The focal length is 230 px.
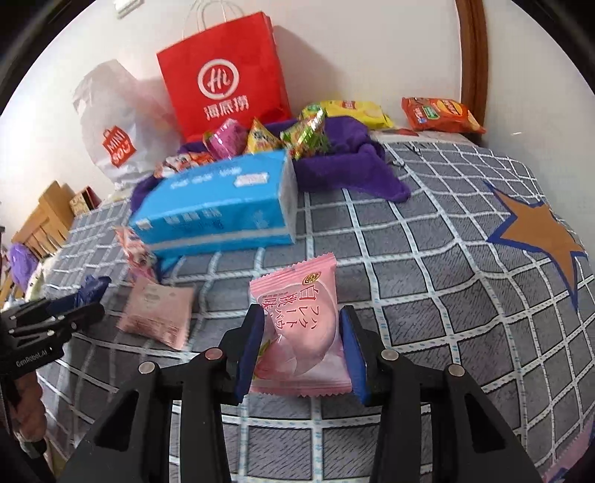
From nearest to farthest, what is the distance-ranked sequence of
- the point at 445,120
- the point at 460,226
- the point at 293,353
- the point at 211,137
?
1. the point at 293,353
2. the point at 460,226
3. the point at 211,137
4. the point at 445,120

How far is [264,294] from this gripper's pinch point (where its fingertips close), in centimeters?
2.6

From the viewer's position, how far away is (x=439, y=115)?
358 mm

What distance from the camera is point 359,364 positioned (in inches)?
3.04

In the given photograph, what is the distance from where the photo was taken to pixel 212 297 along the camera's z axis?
0.17m

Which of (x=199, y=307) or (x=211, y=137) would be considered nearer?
(x=199, y=307)

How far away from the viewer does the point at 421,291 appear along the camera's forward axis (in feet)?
0.47

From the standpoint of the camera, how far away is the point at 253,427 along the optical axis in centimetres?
10.1

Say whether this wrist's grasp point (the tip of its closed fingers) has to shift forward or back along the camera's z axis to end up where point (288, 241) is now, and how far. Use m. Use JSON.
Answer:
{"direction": "forward", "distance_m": 0.062}

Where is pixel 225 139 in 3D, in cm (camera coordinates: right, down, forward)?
(-11.2, -16.8, 29.6)

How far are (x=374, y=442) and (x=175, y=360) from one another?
0.438ft

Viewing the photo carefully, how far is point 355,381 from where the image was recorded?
77mm

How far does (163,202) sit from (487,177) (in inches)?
15.66

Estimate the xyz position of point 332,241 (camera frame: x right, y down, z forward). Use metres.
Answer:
(0.026, -0.010, 0.191)

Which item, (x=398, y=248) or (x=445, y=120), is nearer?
(x=398, y=248)

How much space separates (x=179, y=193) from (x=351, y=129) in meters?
0.27

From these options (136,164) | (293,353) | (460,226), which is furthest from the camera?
(136,164)

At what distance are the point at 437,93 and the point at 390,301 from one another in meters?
0.57

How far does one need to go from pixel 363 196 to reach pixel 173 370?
0.727ft

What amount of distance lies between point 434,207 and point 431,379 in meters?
0.18

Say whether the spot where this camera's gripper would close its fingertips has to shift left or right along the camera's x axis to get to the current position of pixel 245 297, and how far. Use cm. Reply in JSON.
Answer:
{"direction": "left", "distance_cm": 4.3}

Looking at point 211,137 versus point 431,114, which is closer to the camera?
point 211,137

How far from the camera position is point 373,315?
139 millimetres

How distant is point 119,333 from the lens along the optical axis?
0.15 meters

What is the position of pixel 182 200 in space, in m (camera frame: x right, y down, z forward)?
(-0.102, -0.045, 0.174)

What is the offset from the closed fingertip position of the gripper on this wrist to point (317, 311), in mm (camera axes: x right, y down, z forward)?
(6, -8, -21)

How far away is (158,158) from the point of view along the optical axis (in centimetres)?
41.0
